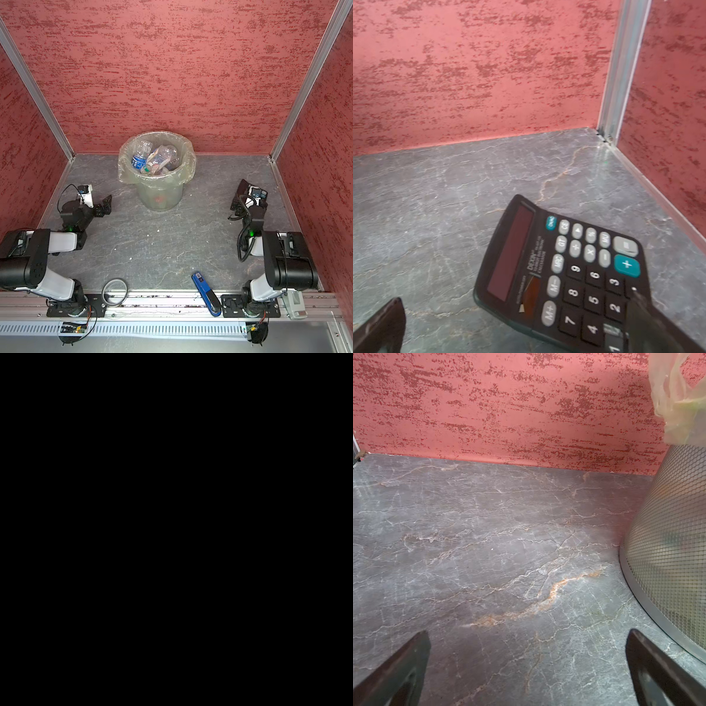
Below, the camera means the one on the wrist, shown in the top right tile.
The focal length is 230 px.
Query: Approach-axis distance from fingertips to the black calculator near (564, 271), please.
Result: 8.8 centimetres
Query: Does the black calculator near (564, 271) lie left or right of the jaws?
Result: right
